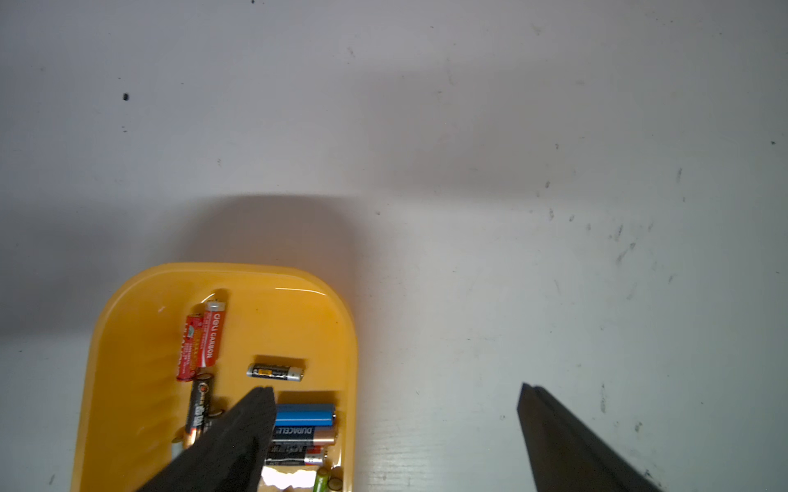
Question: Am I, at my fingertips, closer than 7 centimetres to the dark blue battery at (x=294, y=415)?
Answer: no

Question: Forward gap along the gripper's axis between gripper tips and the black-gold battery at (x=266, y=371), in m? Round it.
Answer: ~0.09 metres

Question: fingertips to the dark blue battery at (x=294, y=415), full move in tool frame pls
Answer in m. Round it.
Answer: left 0.08 metres, down 0.12 metres, forward 0.07 metres

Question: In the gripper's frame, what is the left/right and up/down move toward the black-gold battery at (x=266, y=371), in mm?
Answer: left 101 millimetres, down 94 millimetres

